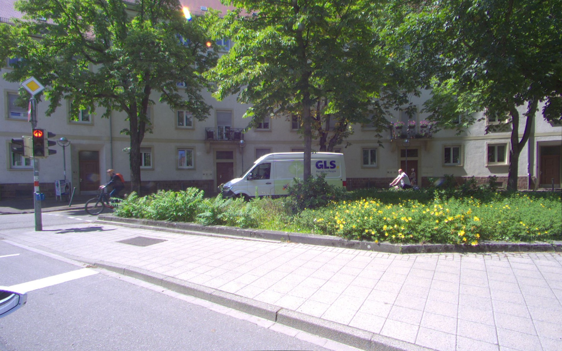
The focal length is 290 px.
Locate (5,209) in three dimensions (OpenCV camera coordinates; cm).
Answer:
(-1387, 140, 1444)

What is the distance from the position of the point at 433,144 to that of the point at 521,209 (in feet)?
64.4

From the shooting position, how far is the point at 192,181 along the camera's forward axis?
74.2 feet

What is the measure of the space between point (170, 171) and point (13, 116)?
9.75 meters

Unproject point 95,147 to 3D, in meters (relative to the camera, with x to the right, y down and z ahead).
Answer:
(-13.16, -2.29, 20.37)

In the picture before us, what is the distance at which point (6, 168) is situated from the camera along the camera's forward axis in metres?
17.7

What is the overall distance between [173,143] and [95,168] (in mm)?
5575

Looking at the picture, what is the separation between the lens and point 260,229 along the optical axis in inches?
271

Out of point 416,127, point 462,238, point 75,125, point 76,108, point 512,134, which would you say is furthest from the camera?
point 416,127

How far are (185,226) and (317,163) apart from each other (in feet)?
23.6

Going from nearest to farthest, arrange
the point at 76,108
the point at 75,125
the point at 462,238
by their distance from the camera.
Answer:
the point at 462,238 → the point at 76,108 → the point at 75,125

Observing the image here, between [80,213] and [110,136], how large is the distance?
9.88 metres

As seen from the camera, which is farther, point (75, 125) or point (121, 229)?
point (75, 125)

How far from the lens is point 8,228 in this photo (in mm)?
9256

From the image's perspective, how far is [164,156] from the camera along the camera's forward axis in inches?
865

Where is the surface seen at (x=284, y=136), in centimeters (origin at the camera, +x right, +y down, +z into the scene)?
(30, -363, 2416)

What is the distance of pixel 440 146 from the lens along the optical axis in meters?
23.1

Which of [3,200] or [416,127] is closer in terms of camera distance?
[3,200]

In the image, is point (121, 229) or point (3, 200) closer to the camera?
point (121, 229)

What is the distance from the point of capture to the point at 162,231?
7.99 metres

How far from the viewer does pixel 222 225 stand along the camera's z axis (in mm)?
7584

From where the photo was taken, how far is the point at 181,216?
8391 millimetres

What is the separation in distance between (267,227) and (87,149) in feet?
62.8
